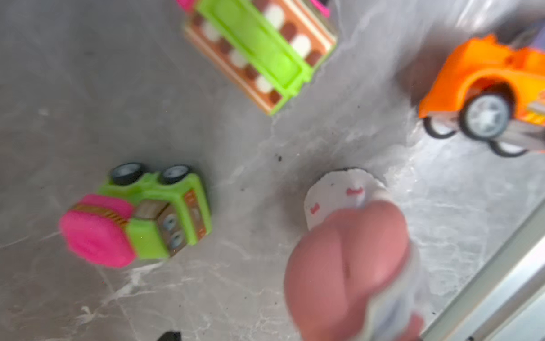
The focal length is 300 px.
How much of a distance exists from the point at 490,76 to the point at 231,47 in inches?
2.54

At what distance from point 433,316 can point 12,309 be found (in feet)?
0.943

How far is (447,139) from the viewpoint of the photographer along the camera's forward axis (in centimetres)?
10.5

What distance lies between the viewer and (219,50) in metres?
0.075

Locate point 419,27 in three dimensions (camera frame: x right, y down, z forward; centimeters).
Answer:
(4.5, -4.1, 9.1)

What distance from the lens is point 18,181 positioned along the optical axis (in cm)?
16.3

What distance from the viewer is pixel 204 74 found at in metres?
0.113

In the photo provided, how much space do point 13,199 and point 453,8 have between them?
217 millimetres

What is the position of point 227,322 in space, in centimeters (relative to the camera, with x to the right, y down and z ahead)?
(-2.7, 8.8, 18.7)

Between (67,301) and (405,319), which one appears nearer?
(405,319)

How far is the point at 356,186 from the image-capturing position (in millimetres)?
109

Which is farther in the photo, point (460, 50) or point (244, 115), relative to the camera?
point (244, 115)

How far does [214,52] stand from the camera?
0.248 ft

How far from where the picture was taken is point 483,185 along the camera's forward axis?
0.110m

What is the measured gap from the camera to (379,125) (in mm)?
108

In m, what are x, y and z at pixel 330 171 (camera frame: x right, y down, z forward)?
(0.024, 0.001, 0.121)

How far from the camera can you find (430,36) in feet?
0.299

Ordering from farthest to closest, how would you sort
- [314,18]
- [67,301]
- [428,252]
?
[67,301] > [428,252] > [314,18]

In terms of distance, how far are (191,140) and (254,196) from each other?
0.113 ft

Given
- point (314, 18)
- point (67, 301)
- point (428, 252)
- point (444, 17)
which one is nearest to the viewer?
point (314, 18)

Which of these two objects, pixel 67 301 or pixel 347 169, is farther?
pixel 67 301

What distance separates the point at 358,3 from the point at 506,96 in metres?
0.048

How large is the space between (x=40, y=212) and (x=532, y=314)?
0.256 m
